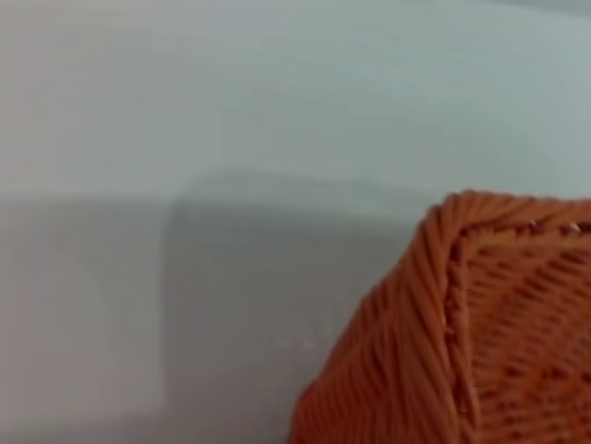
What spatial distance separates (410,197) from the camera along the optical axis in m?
0.385

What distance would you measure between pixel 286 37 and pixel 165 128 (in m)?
0.074

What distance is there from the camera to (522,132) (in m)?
0.441

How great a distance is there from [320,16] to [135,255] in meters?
0.141

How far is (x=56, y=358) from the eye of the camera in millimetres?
282

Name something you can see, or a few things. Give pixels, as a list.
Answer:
- basket [548, 406]

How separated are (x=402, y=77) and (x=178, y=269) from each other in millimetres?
149

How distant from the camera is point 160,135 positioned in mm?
328

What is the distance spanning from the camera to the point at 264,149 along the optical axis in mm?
350

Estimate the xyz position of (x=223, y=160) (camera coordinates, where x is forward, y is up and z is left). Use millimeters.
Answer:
(338, 22, 26)

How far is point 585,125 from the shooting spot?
0.474 m

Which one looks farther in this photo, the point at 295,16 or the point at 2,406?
the point at 295,16

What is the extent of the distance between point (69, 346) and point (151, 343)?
0.026 meters

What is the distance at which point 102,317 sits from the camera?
294 mm

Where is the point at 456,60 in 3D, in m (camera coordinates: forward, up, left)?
(0.430, 0.075, -0.075)

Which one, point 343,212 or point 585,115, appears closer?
point 343,212

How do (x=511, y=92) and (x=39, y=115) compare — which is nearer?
(x=39, y=115)

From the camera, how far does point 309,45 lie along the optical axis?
380mm
